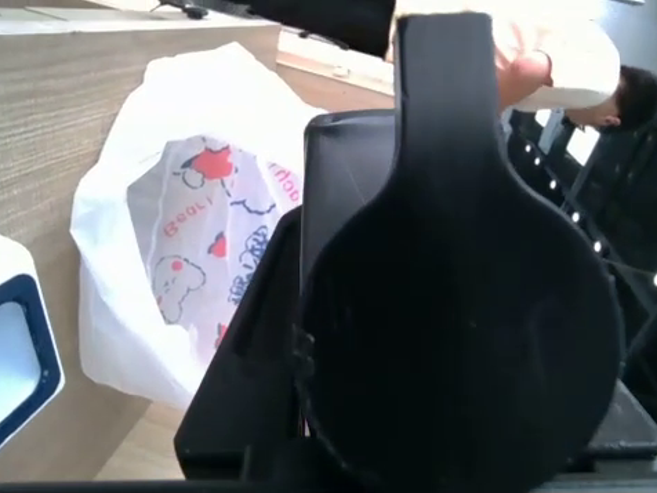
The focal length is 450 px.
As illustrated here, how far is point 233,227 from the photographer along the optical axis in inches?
20.55

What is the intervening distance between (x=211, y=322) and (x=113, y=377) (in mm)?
129

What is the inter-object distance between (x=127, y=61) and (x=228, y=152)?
152 mm

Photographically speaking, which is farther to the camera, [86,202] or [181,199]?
[181,199]

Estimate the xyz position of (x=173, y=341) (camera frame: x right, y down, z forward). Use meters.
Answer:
(-0.136, 0.084, 0.403)

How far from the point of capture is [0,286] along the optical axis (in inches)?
9.54

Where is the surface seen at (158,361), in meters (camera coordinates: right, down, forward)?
(-0.144, 0.097, 0.387)

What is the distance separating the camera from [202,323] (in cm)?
53.6

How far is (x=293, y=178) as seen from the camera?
46.7cm

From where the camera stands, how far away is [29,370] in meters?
0.28

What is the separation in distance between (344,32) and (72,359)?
1.01 m

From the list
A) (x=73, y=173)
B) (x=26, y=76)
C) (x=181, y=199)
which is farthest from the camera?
(x=181, y=199)

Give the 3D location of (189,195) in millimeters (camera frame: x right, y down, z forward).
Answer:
(-157, -58, 519)

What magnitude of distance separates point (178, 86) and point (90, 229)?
0.429 feet

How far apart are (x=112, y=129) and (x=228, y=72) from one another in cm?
10.3

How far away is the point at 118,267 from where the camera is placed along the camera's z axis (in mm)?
354

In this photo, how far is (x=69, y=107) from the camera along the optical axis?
0.33 m

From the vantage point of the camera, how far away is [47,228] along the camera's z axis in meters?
0.34

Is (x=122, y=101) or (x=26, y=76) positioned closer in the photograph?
(x=26, y=76)

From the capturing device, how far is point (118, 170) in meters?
0.30

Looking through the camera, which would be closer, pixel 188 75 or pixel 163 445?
pixel 188 75

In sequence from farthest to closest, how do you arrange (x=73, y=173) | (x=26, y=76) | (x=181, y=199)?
(x=181, y=199) → (x=73, y=173) → (x=26, y=76)

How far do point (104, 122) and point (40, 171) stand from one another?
7.2 cm
